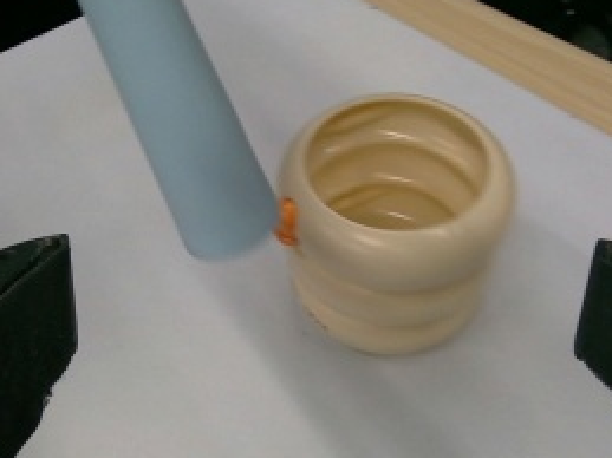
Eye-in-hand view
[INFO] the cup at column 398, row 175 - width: 0.090 meters
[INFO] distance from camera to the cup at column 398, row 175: 0.260 meters
